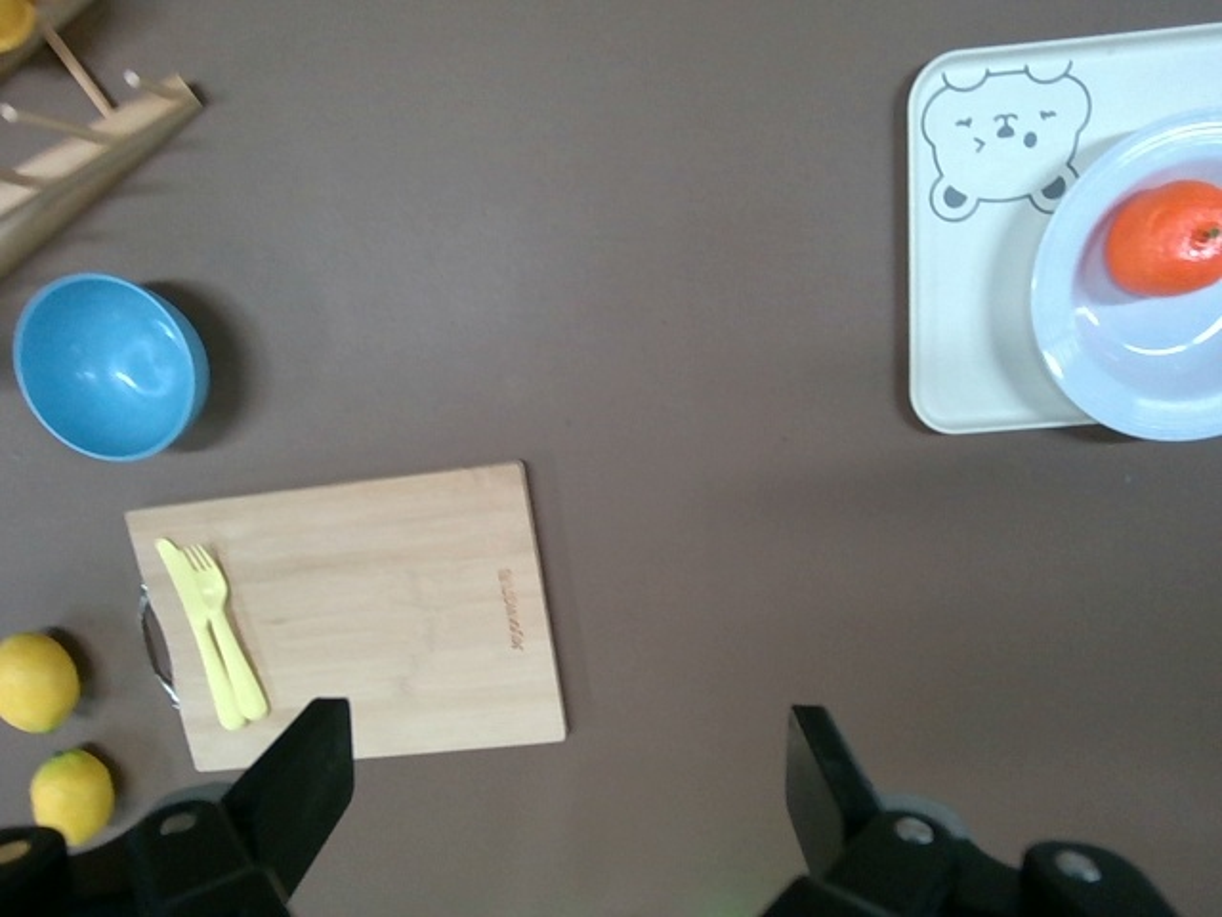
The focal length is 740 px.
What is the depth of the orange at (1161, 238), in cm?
49.3
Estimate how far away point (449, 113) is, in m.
0.537
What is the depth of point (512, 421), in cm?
57.9
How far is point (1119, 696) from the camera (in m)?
0.597
